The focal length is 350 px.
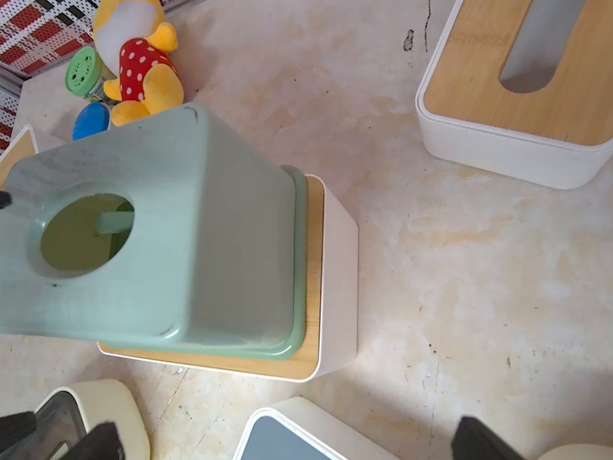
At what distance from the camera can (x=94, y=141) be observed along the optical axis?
7.43 inches

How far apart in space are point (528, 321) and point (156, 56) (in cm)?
45.6

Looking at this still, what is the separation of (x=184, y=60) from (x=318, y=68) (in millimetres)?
214

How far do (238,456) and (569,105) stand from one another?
314 millimetres

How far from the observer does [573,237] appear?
0.26 meters

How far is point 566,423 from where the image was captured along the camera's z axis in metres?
0.24

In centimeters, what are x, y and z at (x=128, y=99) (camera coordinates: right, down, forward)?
(-22.3, -15.2, 42.4)

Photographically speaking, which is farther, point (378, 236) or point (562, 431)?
point (378, 236)

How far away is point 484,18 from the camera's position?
10.44 inches

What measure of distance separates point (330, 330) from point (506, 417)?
0.14 metres

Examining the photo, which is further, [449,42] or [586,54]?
[449,42]

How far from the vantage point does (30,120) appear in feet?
2.06

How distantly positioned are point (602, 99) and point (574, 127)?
21mm

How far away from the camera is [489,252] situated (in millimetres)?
279

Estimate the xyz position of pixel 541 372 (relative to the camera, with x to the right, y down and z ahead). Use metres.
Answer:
(0.161, 0.092, 0.248)

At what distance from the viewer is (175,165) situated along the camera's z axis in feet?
0.52

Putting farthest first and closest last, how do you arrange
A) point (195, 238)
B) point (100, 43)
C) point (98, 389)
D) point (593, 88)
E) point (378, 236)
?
point (100, 43) > point (98, 389) > point (378, 236) > point (593, 88) > point (195, 238)

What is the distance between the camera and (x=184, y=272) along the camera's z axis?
14.1cm

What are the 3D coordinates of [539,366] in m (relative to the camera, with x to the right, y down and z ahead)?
(0.160, 0.089, 0.249)

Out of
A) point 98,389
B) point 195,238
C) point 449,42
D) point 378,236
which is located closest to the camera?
point 195,238

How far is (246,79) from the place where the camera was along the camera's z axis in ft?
1.40

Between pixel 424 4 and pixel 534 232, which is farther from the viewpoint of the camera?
pixel 424 4

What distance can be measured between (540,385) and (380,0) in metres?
0.36
